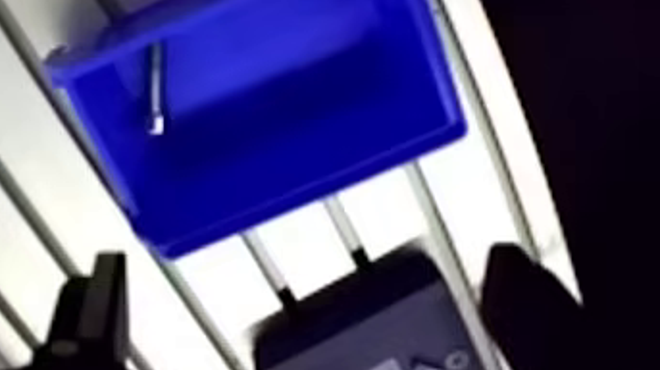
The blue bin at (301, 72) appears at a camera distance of 381 mm.
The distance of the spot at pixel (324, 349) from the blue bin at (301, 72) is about 160 mm.
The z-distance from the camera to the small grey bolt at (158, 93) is 363 mm.
